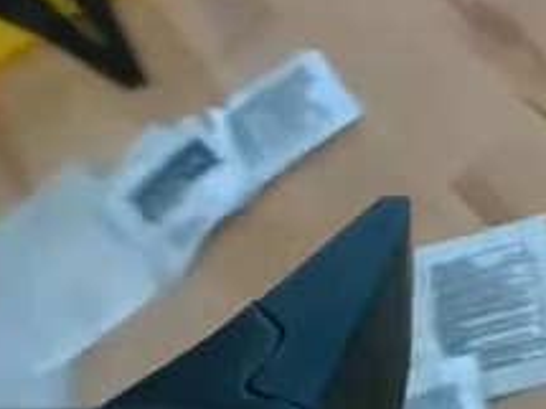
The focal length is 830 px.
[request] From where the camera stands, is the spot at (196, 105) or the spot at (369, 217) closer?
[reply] the spot at (369, 217)
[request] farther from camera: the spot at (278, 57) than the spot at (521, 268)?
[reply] yep
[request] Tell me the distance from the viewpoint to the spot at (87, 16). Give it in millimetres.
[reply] about 314 mm
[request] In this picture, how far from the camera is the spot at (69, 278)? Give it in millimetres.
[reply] about 352 mm
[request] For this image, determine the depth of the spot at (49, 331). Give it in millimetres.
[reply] about 342 mm
